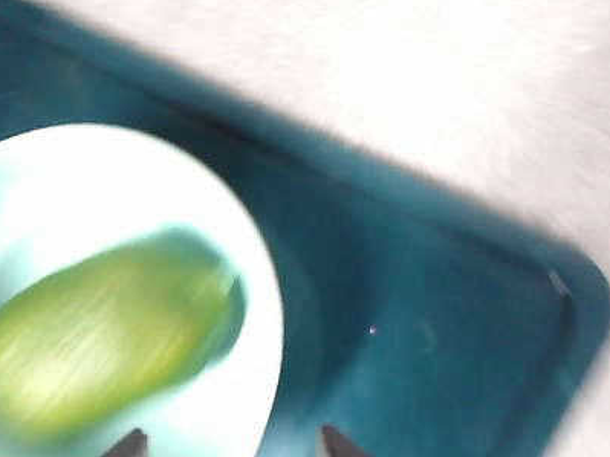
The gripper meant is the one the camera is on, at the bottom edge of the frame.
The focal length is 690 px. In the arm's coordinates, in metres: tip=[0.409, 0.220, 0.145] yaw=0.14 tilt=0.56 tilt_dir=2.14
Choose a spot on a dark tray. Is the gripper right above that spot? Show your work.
Dark tray: at (447, 329)
Spot straight below the gripper: (310, 417)
Offset right in the image ≈ 0.044 m
Offset up in the image ≈ 0.029 m
Image right, in the arm's axes = (cos(yaw), sin(yaw)) = (cos(0.14), sin(0.14)) = (0.990, 0.140)
Image up, in the arm's axes = (-sin(yaw), cos(yaw)) = (-0.140, 0.990)
Move = offset right · image right + offset up · image up = 0.044 · (0.990, 0.140) + 0.029 · (-0.140, 0.990) = (0.039, 0.035) m
Target = tip + move = (0.409, 0.220) + (0.039, 0.035) = (0.448, 0.255) m
Distance to move = √(0.039² + 0.035²) = 0.052 m
Lined up (within 0.02 m)? 0.052 ≥ 0.02, so no
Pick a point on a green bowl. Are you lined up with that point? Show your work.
Green bowl: at (49, 196)
Spot straight below the gripper: (310, 417)
Offset right in the image ≈ -0.080 m
Offset up in the image ≈ 0.070 m
Image right, in the arm's axes = (cos(yaw), sin(yaw)) = (cos(0.14), sin(0.14)) = (0.990, 0.140)
Image up, in the arm's axes = (-sin(yaw), cos(yaw)) = (-0.140, 0.990)
Move = offset right · image right + offset up · image up = -0.080 · (0.990, 0.140) + 0.070 · (-0.140, 0.990) = (-0.089, 0.058) m
Target = tip + move = (0.409, 0.220) + (-0.089, 0.058) = (0.320, 0.278) m
Distance to move = √((-0.089)² + 0.058²) = 0.106 m
Lined up (within 0.02 m)? 0.106 ≥ 0.02, so no
